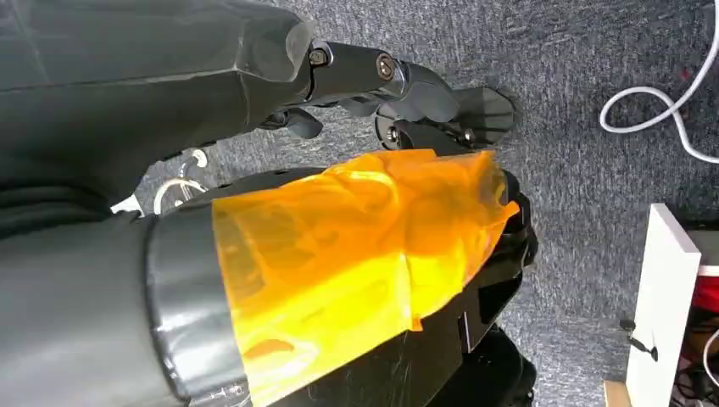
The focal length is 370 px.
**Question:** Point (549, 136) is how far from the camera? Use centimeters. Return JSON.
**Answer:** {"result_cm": 55.0}

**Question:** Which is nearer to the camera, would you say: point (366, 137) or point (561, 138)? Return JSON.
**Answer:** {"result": "point (561, 138)"}

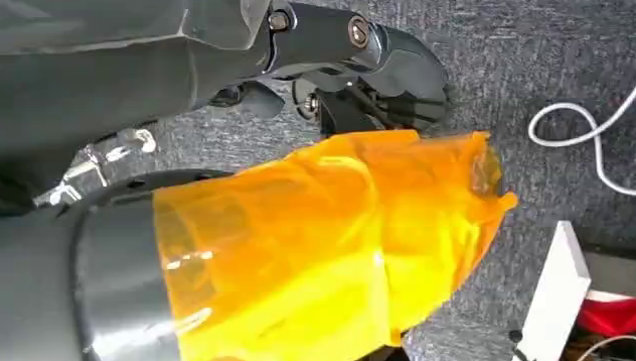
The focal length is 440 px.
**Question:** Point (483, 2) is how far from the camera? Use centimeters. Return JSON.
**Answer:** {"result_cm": 54.0}

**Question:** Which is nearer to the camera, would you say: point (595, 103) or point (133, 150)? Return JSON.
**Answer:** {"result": "point (595, 103)"}

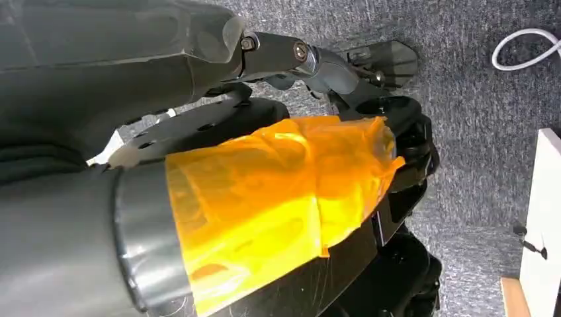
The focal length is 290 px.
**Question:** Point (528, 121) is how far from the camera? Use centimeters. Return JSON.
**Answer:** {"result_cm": 49.7}

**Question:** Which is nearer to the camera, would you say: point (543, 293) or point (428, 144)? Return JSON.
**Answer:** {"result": "point (428, 144)"}

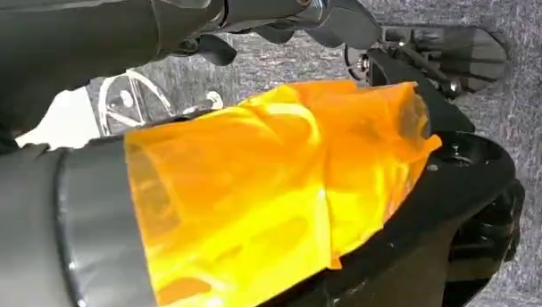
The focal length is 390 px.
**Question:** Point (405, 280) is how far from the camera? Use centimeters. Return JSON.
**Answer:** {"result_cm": 16.6}

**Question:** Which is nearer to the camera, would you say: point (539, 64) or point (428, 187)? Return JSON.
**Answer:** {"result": "point (428, 187)"}

